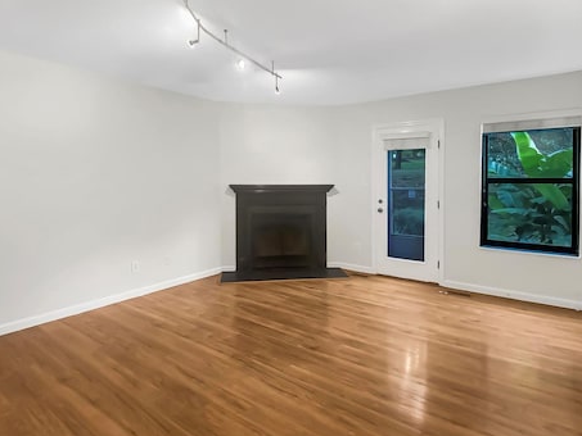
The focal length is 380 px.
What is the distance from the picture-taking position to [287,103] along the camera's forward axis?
5377 millimetres

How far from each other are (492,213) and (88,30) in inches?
174

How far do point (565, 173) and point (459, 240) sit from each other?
4.20 ft

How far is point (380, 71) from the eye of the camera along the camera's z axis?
3.81 metres

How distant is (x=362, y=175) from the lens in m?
5.43

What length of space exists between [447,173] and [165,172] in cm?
348

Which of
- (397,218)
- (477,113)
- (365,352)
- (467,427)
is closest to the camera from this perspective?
(467,427)

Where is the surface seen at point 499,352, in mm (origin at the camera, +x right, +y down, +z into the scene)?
(1597, 1030, 2937)

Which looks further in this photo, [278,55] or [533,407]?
[278,55]

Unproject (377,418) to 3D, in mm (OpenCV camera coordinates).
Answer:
(473, 1107, 2100)

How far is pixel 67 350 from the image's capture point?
117 inches

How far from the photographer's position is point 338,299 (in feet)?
13.9

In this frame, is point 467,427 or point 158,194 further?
point 158,194

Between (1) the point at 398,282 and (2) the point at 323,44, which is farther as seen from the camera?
(1) the point at 398,282

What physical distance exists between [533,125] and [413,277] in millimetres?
2287

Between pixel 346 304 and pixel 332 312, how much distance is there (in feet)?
0.98

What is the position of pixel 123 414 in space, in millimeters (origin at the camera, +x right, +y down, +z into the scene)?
(-948, 1118, 2138)

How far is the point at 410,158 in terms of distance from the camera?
506cm

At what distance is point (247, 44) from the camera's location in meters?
3.04

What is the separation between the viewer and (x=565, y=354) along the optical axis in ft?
9.49

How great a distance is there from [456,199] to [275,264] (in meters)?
2.59

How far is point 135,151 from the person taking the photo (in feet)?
14.1

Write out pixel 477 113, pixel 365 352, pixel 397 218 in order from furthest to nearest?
pixel 397 218 → pixel 477 113 → pixel 365 352
